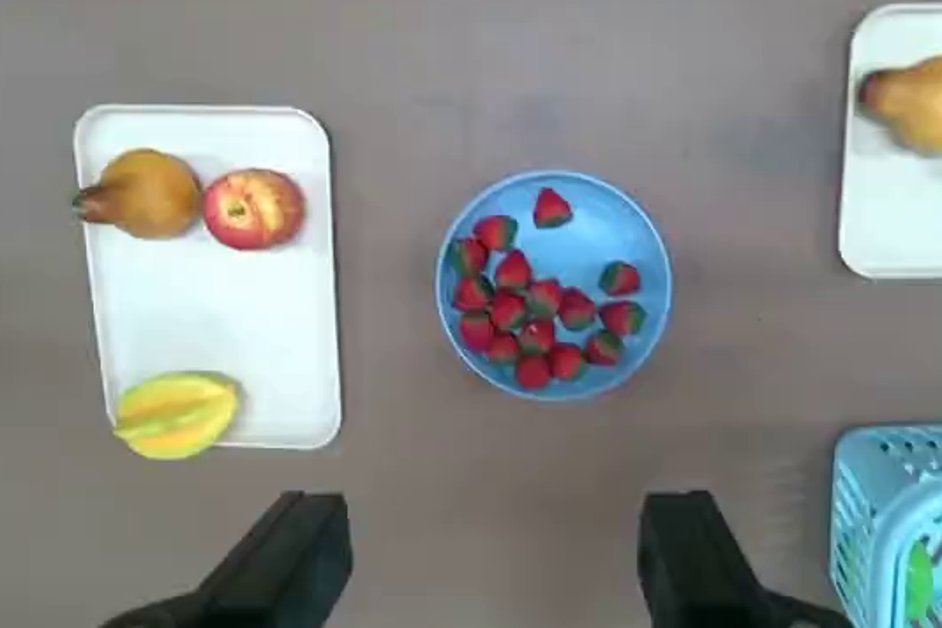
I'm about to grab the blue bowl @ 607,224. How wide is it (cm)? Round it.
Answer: approximately 20 cm
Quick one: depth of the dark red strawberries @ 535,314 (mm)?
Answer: approximately 584 mm
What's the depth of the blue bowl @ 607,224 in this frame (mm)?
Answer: approximately 585 mm
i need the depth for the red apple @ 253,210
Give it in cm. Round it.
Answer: approximately 54 cm
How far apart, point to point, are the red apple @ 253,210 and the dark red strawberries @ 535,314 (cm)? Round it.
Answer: approximately 24 cm
